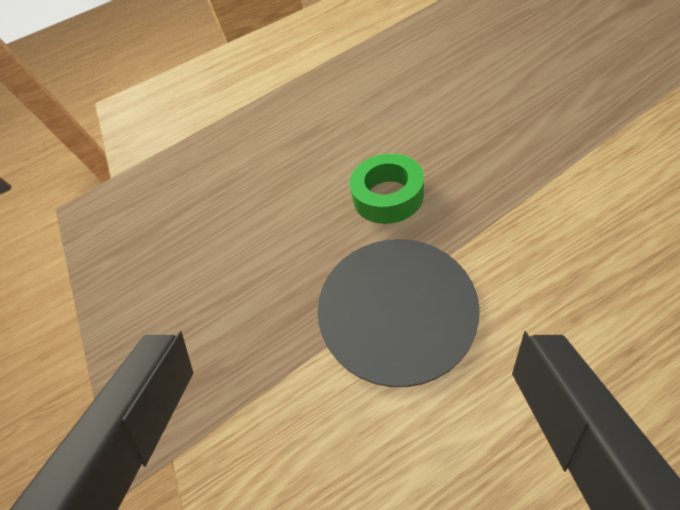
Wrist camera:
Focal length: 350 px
distance camera the coaster at (398,312)
Answer:
212 mm.
Which sits in front relative to the camera, the point at (36,363) or the point at (377,216)?
Answer:
The point at (377,216).
Nearer to camera: the point at (172,253), or the point at (439,477)?
Answer:
The point at (439,477).
So how far away from us is the point at (605,374) in this picture?
Answer:
178 mm.
Give me the direct distance from the coaster at (398,312) to the point at (36,363).
Answer:
1511 mm.
